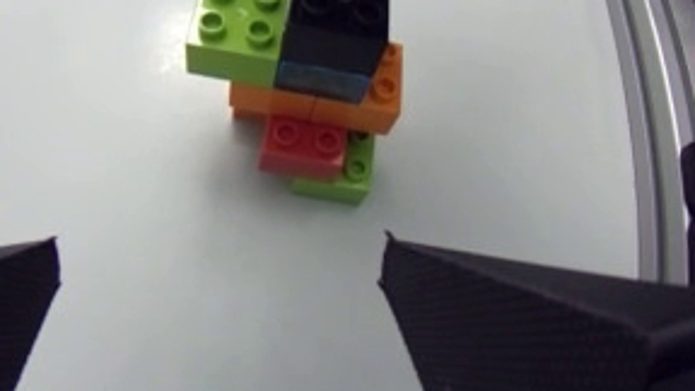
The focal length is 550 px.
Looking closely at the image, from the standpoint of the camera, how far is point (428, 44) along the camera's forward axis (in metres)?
0.283

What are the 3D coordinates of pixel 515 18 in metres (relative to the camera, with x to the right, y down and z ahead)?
(0.104, -0.100, 0.306)

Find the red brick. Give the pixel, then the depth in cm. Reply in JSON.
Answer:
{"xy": [302, 146], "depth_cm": 20.8}

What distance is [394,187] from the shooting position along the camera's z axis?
25.1 cm

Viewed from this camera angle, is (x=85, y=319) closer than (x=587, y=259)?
Yes

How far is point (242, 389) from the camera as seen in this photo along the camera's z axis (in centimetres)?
20.8

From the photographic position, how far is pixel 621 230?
274 mm

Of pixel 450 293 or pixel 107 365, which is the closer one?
pixel 450 293

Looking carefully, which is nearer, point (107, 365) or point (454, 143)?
point (107, 365)

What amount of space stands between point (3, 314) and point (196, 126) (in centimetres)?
16.9

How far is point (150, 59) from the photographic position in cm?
24.5

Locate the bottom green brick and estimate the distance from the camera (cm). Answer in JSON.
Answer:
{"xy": [353, 172], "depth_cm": 22.2}

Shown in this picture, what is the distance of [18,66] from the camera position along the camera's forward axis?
226 mm

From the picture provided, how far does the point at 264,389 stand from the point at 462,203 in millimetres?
121

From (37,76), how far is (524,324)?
0.245m

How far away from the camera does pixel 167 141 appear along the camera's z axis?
233mm

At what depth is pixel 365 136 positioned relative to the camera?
0.222m

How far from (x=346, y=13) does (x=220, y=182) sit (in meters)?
0.104

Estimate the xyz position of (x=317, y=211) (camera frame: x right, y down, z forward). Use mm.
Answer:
(-13, 7, 239)
